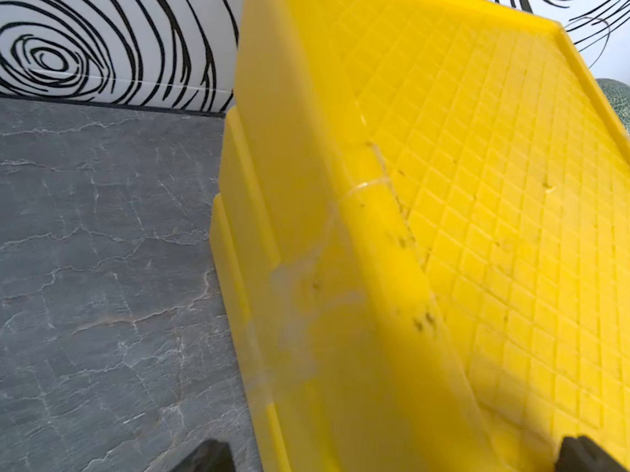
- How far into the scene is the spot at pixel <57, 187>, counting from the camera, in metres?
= 0.311
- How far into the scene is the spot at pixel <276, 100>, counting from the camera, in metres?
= 0.135
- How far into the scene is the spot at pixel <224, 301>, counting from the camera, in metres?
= 0.282
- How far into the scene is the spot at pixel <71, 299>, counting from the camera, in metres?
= 0.281
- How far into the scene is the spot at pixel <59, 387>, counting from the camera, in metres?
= 0.258
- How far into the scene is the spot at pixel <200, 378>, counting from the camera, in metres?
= 0.279
